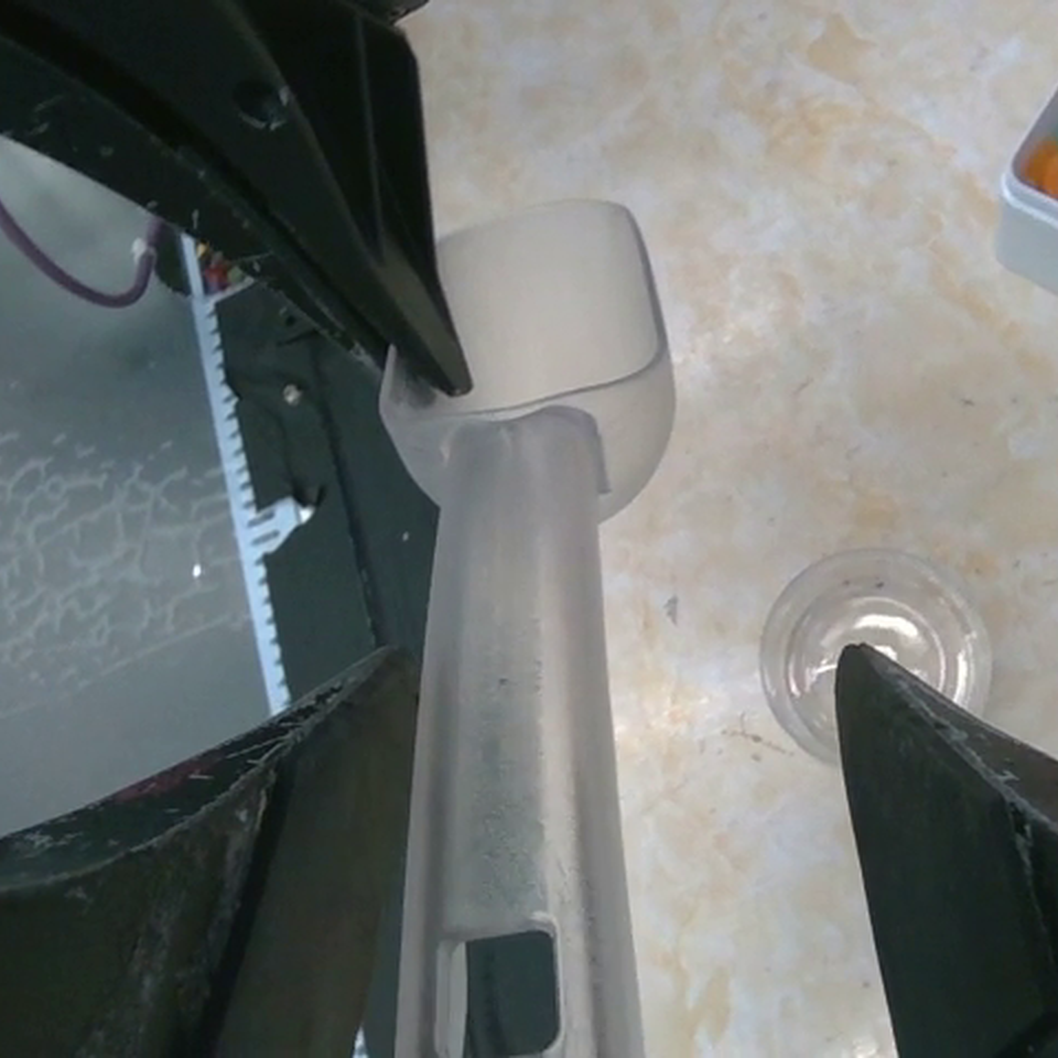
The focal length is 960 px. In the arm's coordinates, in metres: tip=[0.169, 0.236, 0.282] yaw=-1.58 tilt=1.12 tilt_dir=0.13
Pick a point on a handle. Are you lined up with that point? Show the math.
Handle: at (516, 838)
Where the gripper would land if lowered straight down: (625, 666)
Error right in the image ≈ -0.008 m
Error up in the image ≈ -0.024 m
Image right, in the arm's axes = (cos(yaw), sin(yaw)) = (cos(-1.58), sin(-1.58)) = (-0.009, -1.000)
Image up, in the arm's axes = (-sin(yaw), cos(yaw)) = (1.000, -0.009)
Move = error right × image right + error up × image up = -0.008 × (-0.009, -1.000) + (-0.024) × (1.000, -0.009) = (-0.024, 0.008) m
Goal = tip + move = (0.169, 0.236) + (-0.024, 0.008) = (0.145, 0.244) m
Distance to move = √((-0.024)² + 0.008²) = 0.025 m
Lined up (within 0.02 m)? 0.025 ≥ 0.02, so no
